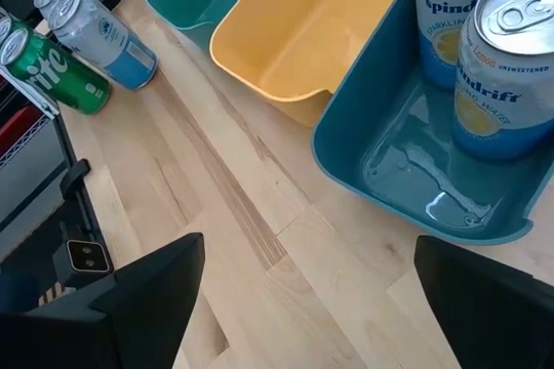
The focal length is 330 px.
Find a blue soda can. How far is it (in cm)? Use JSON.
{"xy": [87, 29], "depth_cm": 38.1}
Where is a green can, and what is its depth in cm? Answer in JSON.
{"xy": [37, 62], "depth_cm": 40.8}
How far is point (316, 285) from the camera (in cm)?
28.5
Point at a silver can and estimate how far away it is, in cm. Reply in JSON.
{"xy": [531, 49], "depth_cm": 15.5}
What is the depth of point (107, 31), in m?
0.397
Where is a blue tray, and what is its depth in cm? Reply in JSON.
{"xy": [386, 152], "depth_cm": 29.1}
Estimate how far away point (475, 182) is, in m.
0.254
